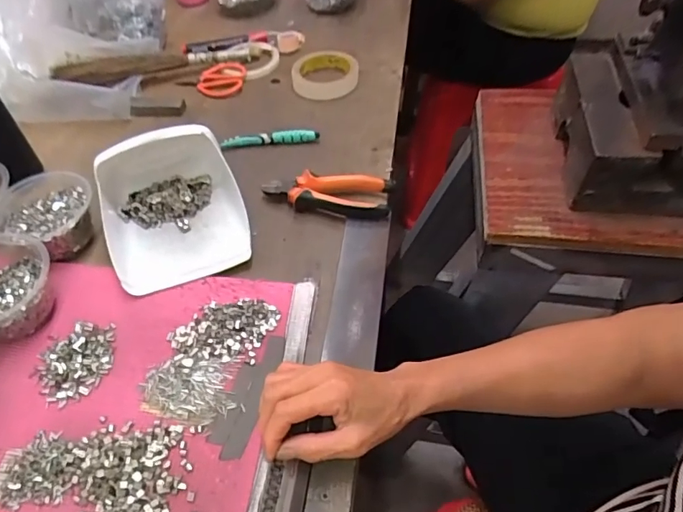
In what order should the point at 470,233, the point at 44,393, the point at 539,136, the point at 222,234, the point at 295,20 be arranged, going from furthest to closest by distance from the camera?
the point at 470,233 → the point at 295,20 → the point at 539,136 → the point at 222,234 → the point at 44,393

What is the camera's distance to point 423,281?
1.175m

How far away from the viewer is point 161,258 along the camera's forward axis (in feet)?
1.732

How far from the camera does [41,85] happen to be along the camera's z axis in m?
0.676

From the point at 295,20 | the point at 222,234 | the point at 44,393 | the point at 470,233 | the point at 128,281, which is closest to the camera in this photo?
the point at 44,393

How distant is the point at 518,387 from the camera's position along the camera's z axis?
0.411 m

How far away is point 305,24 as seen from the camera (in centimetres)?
87.0

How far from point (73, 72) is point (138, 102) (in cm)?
12.1

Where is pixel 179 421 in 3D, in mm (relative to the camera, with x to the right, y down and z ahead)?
(-143, 145, 399)

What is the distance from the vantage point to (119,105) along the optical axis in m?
0.698

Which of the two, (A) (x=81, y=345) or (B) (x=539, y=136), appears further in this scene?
(B) (x=539, y=136)

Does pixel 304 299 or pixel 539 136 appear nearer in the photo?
pixel 304 299

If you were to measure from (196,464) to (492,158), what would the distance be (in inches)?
21.27

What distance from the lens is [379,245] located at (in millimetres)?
536

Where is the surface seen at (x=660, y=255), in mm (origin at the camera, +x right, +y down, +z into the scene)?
(352, 4, 597)

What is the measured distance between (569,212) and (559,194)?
0.031 metres

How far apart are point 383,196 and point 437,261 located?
532mm

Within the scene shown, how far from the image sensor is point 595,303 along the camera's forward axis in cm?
117.4

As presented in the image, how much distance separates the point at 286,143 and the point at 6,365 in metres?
0.428

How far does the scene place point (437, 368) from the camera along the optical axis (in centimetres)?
41.5

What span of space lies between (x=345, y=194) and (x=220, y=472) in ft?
1.142

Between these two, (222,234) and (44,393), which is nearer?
(44,393)

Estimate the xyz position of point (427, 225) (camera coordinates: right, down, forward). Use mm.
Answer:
(158, -54, 969)
